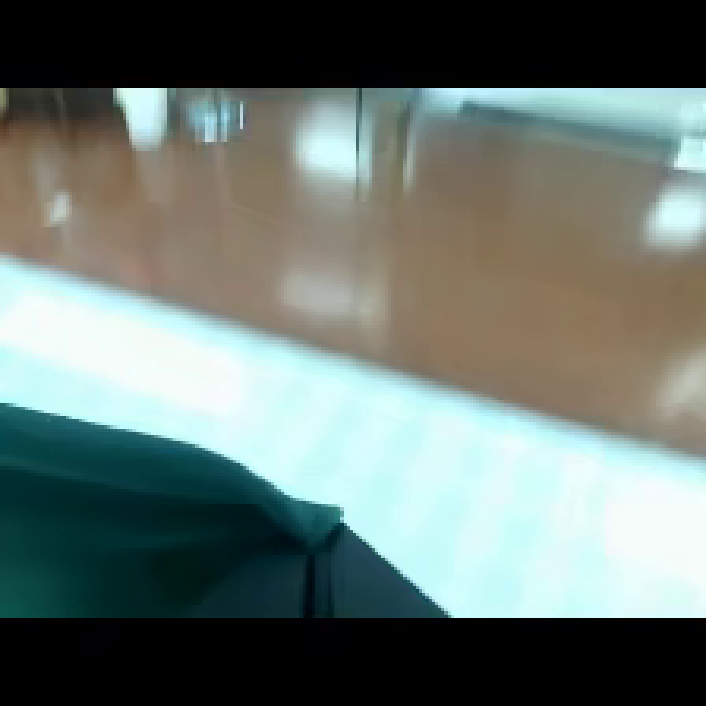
How far away from the viewer does point <234, 594> sit? Tell me briefly.
Point <234, 594> appears at a camera distance of 139 mm.
